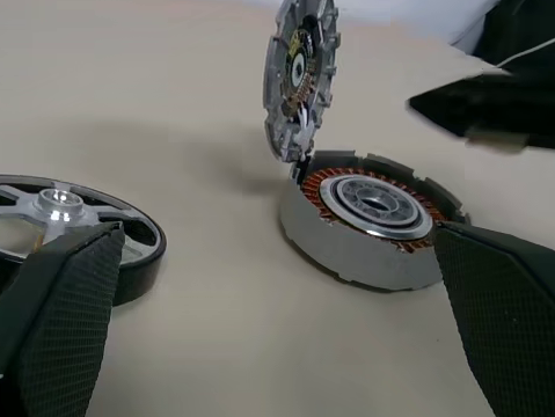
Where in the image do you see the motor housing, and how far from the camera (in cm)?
(371, 221), 22.2 cm

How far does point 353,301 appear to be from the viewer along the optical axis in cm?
20.6

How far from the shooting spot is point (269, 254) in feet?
0.72

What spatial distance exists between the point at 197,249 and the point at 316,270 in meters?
0.06

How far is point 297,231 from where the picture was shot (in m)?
0.22

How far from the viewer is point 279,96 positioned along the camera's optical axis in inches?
8.13

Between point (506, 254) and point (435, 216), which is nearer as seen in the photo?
point (506, 254)

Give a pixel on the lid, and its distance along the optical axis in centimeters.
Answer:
(298,64), 22.7 centimeters

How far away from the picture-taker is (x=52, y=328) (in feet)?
0.21

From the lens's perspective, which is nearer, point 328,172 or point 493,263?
point 493,263

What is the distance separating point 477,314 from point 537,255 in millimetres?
16

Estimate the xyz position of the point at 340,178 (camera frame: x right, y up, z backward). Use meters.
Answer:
(0.033, 0.016, -0.249)

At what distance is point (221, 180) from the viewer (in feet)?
0.86

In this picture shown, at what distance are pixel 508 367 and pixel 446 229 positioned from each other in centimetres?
3.2

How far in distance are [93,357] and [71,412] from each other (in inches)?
0.47

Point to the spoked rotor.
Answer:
(33,232)

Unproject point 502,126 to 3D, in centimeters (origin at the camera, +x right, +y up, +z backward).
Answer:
(9.8, 3.6, -20.7)

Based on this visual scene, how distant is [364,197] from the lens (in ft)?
0.78

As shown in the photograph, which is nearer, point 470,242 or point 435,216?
point 470,242

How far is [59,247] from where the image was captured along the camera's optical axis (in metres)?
0.08
